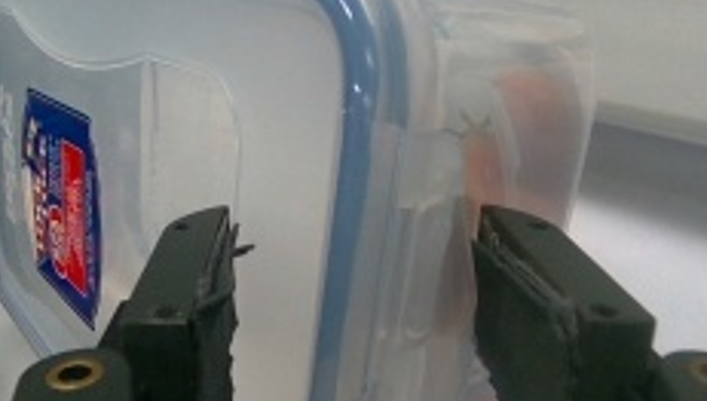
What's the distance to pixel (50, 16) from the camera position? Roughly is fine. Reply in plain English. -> The depth is 7 in.
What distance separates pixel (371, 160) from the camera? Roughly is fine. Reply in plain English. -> Estimated at 3 in.
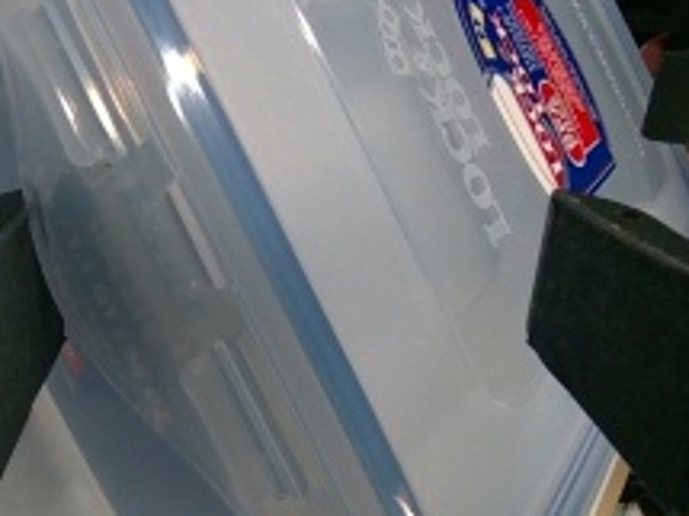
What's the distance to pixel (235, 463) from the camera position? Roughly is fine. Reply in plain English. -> The depth is 3 in.
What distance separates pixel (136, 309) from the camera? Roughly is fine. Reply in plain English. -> Estimated at 3 in.
